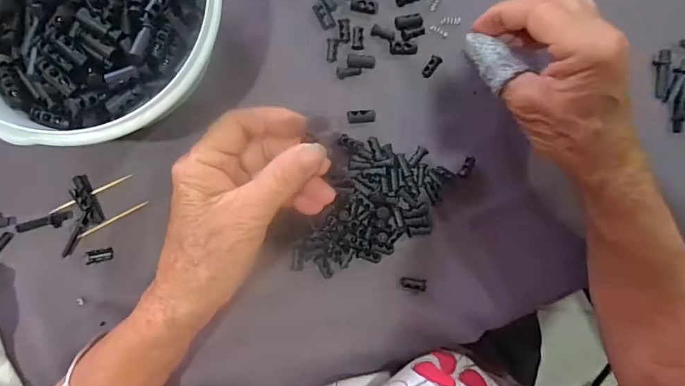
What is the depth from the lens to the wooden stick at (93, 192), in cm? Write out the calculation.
Edges: (48, 212), (132, 174)
True size across the line of sight ~ 6.5 cm
Size in pixels = sqrt((132 - 48)**2 + (212 - 174)**2) = 92 px
Focal length ~ 420 px
Depth = focal length * true size / size in pixels = 420 * 6.5 / 92 = 29.7 cm
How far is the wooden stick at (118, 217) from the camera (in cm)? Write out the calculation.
Edges: (79, 237), (148, 201)
True size across the line of sight ~ 5.4 cm
Size in pixels = sqrt((148 - 79)**2 + (237 - 201)**2) = 78 px
Depth = focal length * true size / size in pixels = 420 * 5.4 / 78 = 29.1 cm
